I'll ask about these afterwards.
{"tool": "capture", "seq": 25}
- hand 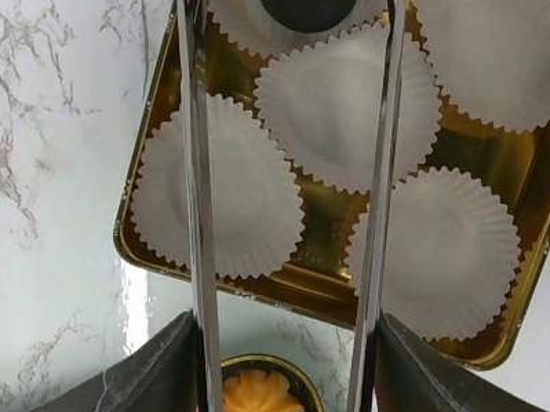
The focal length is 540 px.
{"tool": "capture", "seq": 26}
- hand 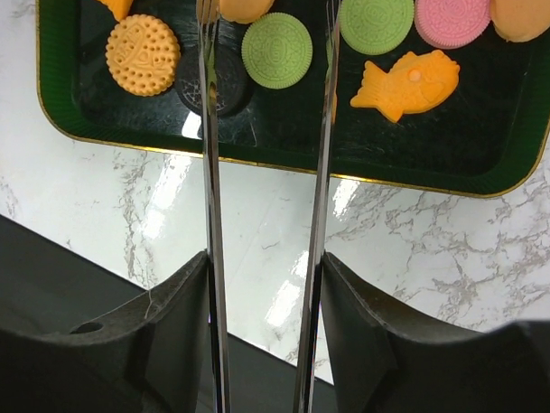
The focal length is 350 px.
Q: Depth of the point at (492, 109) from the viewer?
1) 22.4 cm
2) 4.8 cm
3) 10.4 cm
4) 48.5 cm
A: 1
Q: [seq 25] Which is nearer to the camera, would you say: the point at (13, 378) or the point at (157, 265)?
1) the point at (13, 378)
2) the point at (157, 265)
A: 2
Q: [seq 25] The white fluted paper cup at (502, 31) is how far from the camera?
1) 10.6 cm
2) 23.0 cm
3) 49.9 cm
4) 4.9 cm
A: 2
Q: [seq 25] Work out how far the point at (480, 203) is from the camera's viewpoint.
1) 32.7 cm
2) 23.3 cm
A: 2
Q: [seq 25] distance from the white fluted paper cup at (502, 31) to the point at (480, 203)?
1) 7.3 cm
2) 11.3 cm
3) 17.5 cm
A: 1
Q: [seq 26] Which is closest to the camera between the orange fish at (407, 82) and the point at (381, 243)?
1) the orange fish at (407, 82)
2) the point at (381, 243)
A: 1
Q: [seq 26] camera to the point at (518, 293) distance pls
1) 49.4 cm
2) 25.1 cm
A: 2
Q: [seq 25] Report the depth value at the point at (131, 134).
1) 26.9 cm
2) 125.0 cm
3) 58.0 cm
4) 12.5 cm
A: 1
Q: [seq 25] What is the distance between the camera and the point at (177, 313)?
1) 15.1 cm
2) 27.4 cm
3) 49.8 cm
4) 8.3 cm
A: 2
